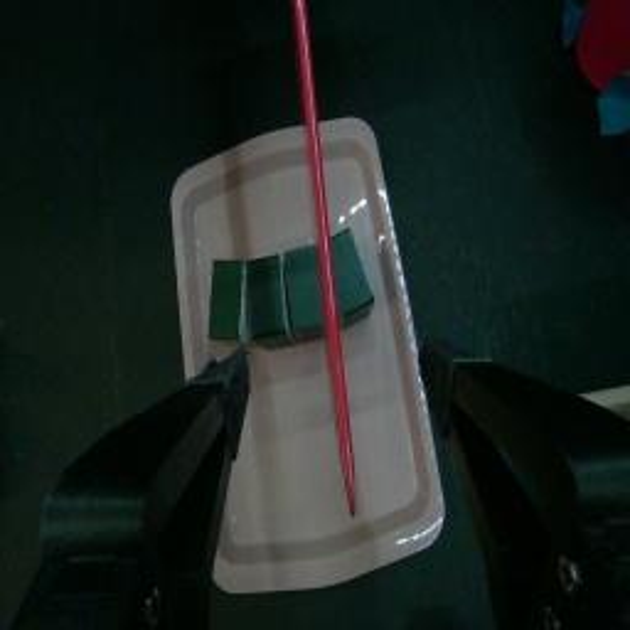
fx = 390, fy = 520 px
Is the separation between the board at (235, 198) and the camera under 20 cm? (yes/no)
no
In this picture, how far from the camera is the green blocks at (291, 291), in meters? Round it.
0.23 m
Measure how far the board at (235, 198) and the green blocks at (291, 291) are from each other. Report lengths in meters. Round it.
0.09 m
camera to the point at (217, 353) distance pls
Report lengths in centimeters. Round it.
27 cm
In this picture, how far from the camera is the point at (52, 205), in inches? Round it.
12 in
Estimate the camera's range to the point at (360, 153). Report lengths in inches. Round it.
11 in
